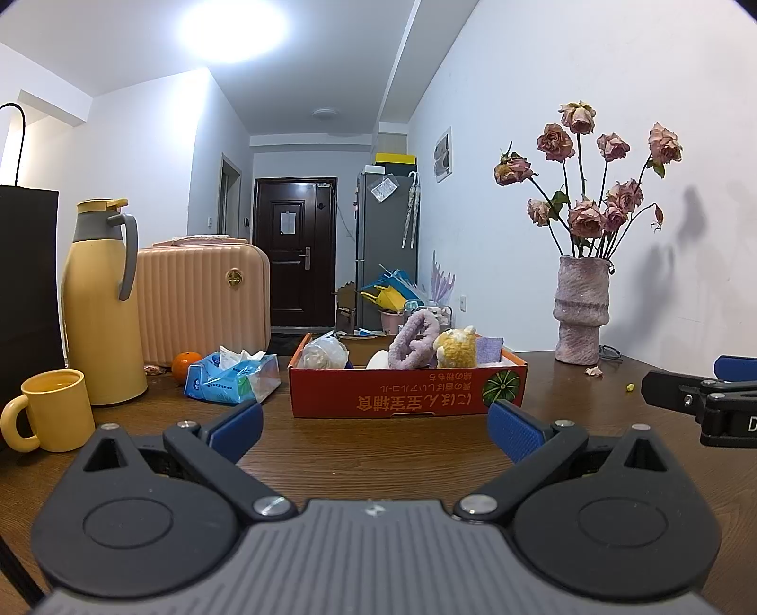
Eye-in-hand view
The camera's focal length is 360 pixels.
The distance of the lilac cloth @ (489, 349) from the shallow red cardboard box @ (406, 392) is about 18.2 cm.
The yellow plush toy @ (457, 349) measures 5.6 cm across.
The vector from the yellow plush toy @ (457, 349) to the pink case @ (203, 303) has a length of 44.2 cm.
Of the pink case @ (203, 303) and the blue tissue pack @ (231, 378), the more remote from the camera is the pink case.
Looking at the lilac cloth @ (489, 349) and the shallow red cardboard box @ (406, 392), the camera sits closer to the shallow red cardboard box.
The yellow plush toy @ (457, 349) sits 44.8 cm from the camera.
The distance from the blue tissue pack @ (231, 378) to the yellow thermos @ (101, 303) is 22.8 cm.
